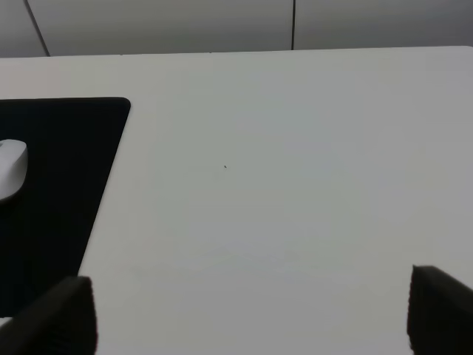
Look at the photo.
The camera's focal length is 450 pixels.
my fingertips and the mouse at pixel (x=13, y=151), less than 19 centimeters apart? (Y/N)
N
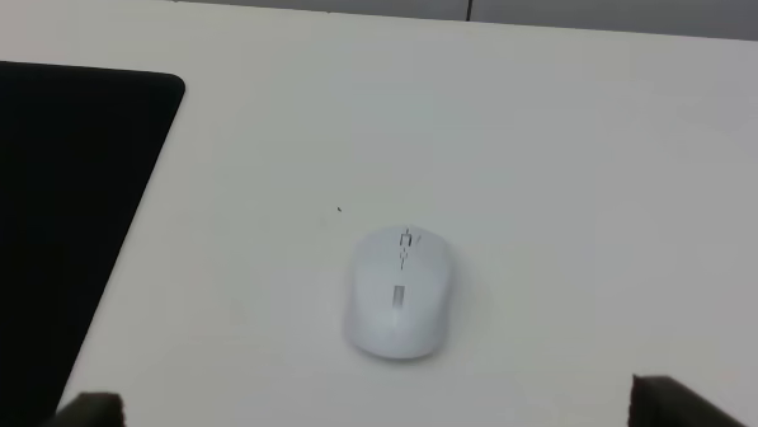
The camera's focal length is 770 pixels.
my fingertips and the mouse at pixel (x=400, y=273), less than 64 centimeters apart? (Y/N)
Y
